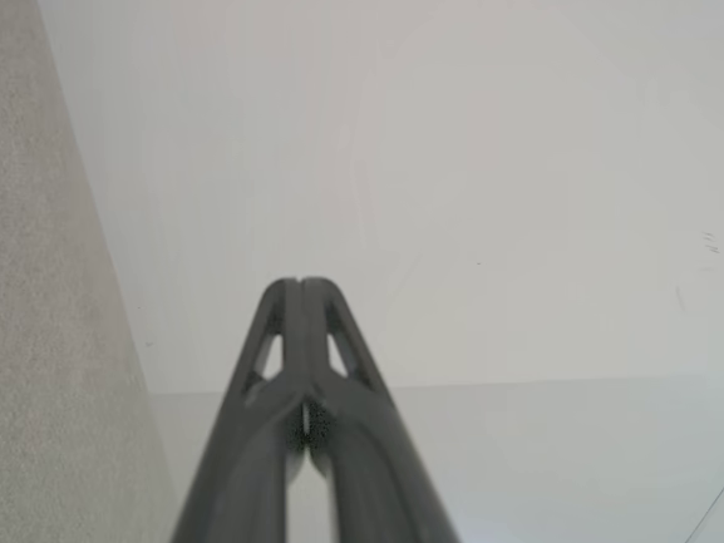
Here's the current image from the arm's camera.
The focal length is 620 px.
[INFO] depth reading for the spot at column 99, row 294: 41.6 cm
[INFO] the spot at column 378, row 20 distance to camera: 48.7 cm
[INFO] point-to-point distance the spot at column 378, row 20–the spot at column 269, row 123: 13.2 cm
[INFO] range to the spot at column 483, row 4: 48.6 cm
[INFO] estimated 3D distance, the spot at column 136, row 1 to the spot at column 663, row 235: 54.3 cm
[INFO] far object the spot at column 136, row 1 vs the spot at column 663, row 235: the spot at column 663, row 235
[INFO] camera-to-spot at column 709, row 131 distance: 56.3 cm
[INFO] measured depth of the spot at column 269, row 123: 54.1 cm
